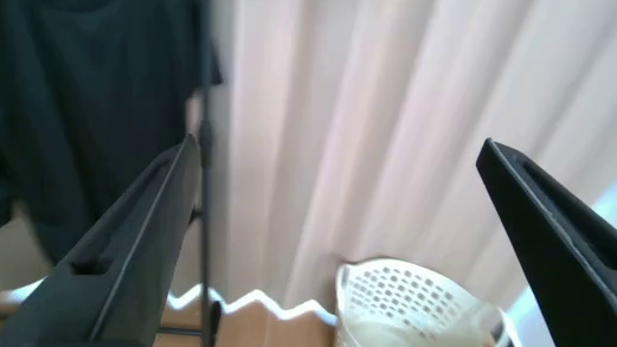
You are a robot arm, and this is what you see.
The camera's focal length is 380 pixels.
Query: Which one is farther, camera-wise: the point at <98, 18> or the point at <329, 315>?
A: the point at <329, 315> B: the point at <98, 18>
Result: A
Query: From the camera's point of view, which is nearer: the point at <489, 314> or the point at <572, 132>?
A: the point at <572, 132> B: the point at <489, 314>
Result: A
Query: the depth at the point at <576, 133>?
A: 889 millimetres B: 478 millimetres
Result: A
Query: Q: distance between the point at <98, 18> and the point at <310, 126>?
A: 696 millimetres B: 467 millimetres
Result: B
